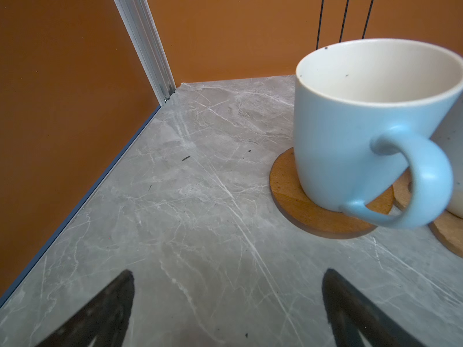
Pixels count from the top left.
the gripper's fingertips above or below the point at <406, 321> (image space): Above
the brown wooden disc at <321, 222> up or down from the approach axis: Down
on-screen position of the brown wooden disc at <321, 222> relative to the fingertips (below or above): Above
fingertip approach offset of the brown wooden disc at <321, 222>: 7.0 cm
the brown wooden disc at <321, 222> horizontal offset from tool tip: Right: 8.2 cm
